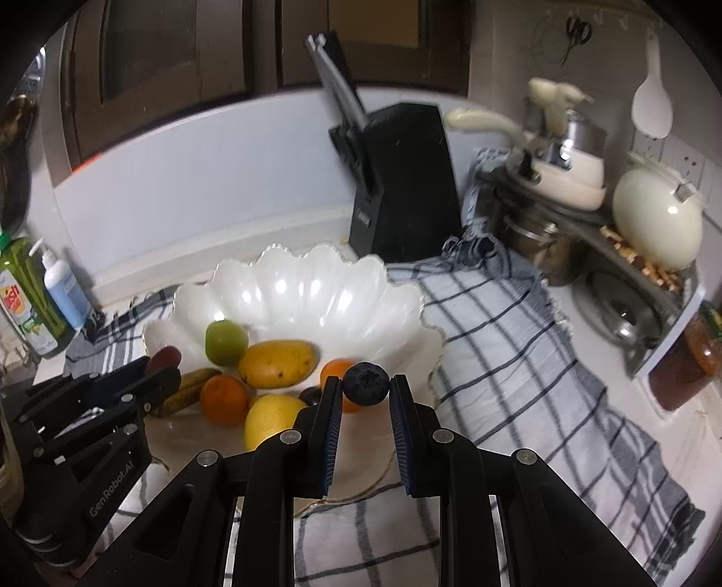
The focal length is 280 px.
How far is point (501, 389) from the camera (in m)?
0.254
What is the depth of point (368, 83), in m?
0.360
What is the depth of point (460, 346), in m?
0.297
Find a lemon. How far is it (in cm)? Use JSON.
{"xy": [271, 414], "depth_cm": 17.6}
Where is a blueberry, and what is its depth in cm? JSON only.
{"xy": [367, 382], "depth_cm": 11.8}
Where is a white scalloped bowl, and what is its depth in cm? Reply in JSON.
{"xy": [319, 298], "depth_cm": 31.5}
